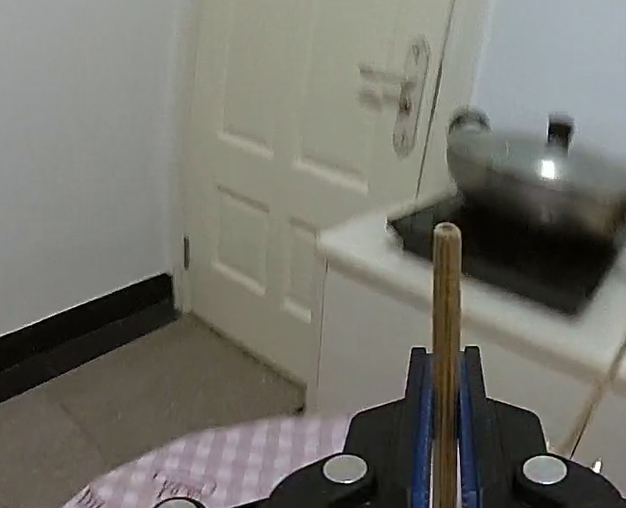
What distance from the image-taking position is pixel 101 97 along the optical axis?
1486 mm

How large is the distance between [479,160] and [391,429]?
622 mm

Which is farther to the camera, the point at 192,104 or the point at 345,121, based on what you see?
the point at 192,104

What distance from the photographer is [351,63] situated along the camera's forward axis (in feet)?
3.907

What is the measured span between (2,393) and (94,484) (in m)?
1.275

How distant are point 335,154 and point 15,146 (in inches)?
35.28

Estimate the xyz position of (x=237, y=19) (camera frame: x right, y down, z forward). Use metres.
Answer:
(-0.234, -0.632, 1.405)

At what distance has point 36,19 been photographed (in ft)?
4.042

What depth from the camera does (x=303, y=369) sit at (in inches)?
63.66

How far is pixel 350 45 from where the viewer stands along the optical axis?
117.9 centimetres

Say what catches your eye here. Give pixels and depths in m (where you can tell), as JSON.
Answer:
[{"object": "wooden chopstick", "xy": [446, 302]}, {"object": "cream door", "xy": [335, 37], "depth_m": 1.202}, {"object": "pink checked table", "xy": [159, 496]}]

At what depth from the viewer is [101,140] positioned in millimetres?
1539

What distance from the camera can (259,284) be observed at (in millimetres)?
1629

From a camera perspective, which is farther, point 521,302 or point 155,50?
point 155,50

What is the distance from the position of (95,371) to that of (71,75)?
2.810ft

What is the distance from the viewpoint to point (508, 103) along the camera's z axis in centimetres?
97.5

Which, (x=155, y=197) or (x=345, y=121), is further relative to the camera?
(x=155, y=197)

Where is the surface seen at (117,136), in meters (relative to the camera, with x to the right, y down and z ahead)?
(-0.611, -0.344, 1.577)
